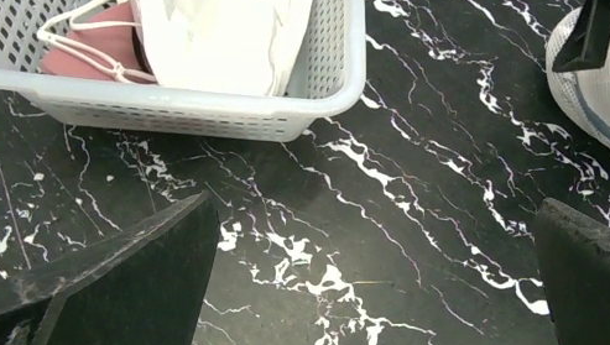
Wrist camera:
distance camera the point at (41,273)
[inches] ~4.0 inches.
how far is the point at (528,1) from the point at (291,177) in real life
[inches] ~14.5 inches.
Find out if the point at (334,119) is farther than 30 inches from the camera No.
